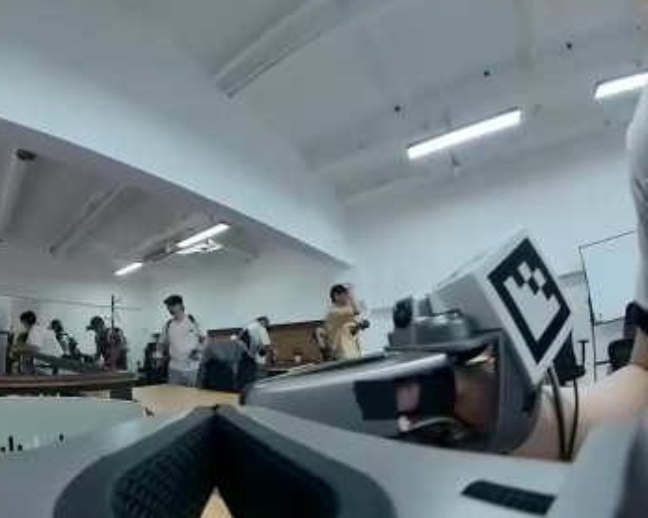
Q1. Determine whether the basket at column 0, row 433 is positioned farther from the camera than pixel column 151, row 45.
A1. No.

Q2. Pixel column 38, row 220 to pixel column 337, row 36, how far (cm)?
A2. 564.3

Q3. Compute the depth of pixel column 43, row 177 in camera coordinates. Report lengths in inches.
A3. 102.6

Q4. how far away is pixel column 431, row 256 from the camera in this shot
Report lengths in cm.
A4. 415.3

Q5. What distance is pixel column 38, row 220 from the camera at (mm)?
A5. 3407

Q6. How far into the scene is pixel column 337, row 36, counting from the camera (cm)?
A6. 218.8

